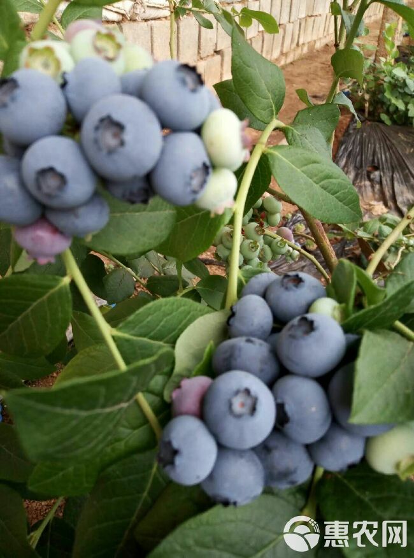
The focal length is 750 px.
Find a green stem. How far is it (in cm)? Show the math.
Location: (241, 209)
Endpoints: (225, 306), (272, 120)
Apparent size = √((272 − 225)² + (306 − 120)²) = 192 px
True size ≈ 5.6 cm
Depth = focal length × true size ÷ apparent size = 750 × 5.6 ÷ 192 = 21.9 cm
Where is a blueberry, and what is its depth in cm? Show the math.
Location: (121, 137)
Endpoints: (105, 97), (137, 176)
Apparent size = √((137 − 105)² + (176 − 97)²) = 85 px
True size ≈ 1.7 cm
Depth = focal length × true size ÷ apparent size = 750 × 1.7 ÷ 85 = 15.0 cm
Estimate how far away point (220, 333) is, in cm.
20.1
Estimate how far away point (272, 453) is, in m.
0.173
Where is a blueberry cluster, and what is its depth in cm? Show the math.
Location: (267, 399)
Endpoints: (212, 498), (325, 292)
Apparent size = √((325 − 212)² + (498 − 292)²) = 235 px
True size ≈ 5.4 cm
Depth = focal length × true size ÷ apparent size = 750 × 5.4 ÷ 235 = 17.2 cm
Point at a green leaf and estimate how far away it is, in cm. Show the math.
Location: (79, 411)
Endpoints: (20, 439), (171, 358)
Apparent size = √((171 − 20)² + (439 − 358)²) = 171 px
True size ≈ 3.6 cm
Depth = focal length × true size ÷ apparent size = 750 × 3.6 ÷ 171 = 15.8 cm
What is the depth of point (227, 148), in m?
0.162
